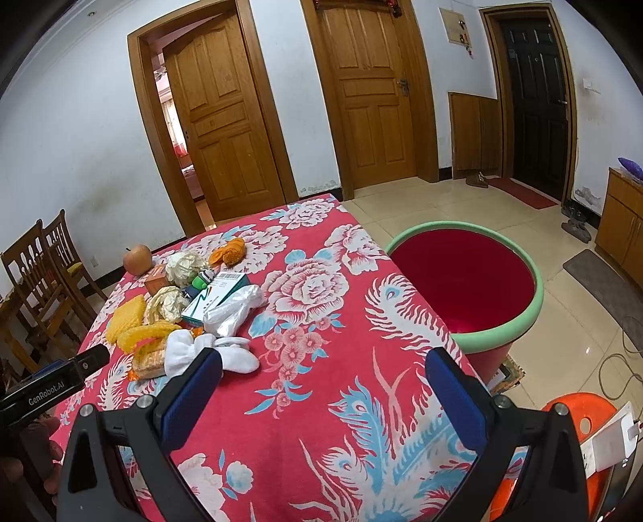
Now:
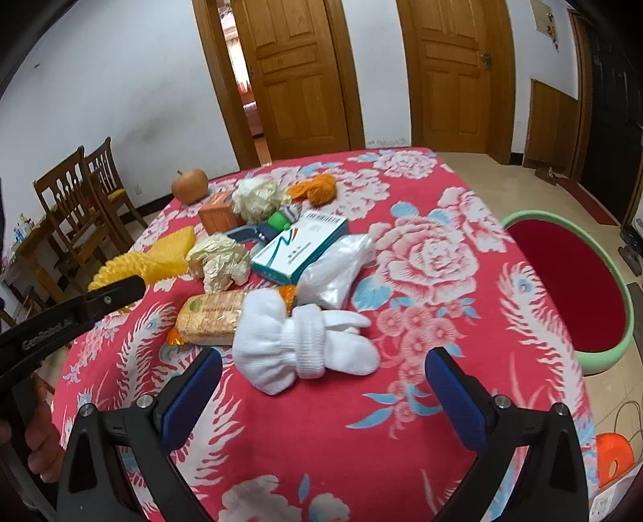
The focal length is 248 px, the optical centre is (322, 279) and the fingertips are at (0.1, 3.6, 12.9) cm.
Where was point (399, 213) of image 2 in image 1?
[290, 260]
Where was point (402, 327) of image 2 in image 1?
[282, 343]
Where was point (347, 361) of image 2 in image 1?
[229, 362]
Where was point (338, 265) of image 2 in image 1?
[229, 309]
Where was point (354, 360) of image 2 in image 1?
[234, 361]
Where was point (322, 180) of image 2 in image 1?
[233, 244]
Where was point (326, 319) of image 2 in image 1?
[218, 342]
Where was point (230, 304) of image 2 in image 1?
[163, 345]
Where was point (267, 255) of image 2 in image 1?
[191, 309]
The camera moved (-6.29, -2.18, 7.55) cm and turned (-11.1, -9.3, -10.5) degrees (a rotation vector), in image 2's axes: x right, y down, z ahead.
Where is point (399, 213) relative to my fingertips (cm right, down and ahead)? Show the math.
Same point in image 1: (290, 260)
Lens distortion: too large to triangulate
Depth by eye ≈ 25.8 cm
Right of the camera ≈ 8.5 cm
Down from the camera ≈ -7.2 cm
Offset = (right, down, depth) - fingertips = (8.5, -7.2, 25.8) - (0.1, 3.6, 12.9) = (8.4, -10.8, 12.9) cm
If I closed now, would that point be between the fingertips? no
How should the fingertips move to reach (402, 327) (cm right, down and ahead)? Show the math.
Same point in image 1: (282, 343)
Lens distortion: too large to triangulate
Depth by eye ≈ 16.4 cm
Right of the camera ≈ 5.6 cm
Down from the camera ≈ 3.4 cm
Offset = (right, down, depth) - fingertips = (5.6, 3.4, 16.4) - (0.1, 3.6, 12.9) = (5.5, -0.2, 3.5) cm
If I closed now, would that point be between the fingertips? no
